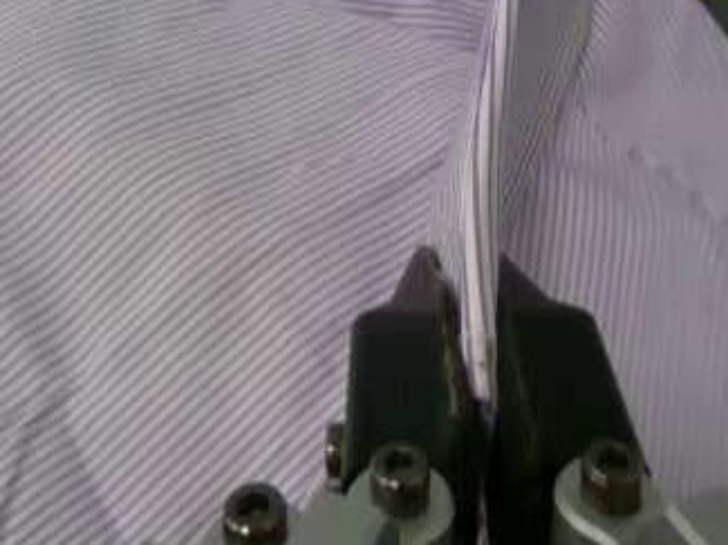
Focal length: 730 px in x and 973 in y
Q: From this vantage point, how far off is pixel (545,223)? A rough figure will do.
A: 7 inches
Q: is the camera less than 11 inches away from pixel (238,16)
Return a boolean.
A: true
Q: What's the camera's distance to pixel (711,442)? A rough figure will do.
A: 6 inches
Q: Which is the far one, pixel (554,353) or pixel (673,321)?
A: pixel (673,321)
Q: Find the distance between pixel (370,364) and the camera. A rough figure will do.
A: 4 inches
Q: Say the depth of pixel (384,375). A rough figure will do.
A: 4 inches
